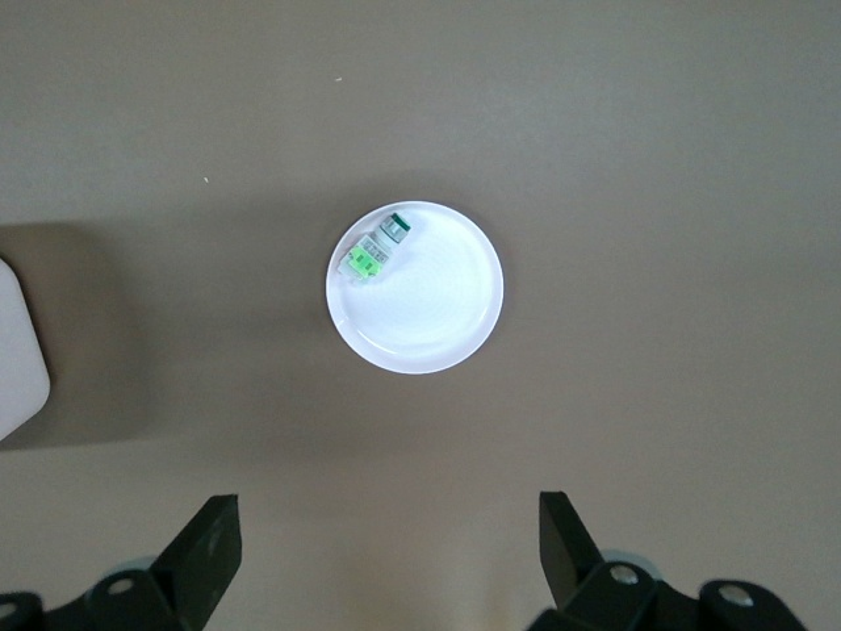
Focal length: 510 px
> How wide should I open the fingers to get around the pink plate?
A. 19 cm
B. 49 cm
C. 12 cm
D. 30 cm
A. 19 cm
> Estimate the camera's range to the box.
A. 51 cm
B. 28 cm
A. 51 cm
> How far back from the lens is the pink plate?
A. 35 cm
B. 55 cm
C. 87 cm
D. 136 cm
B. 55 cm
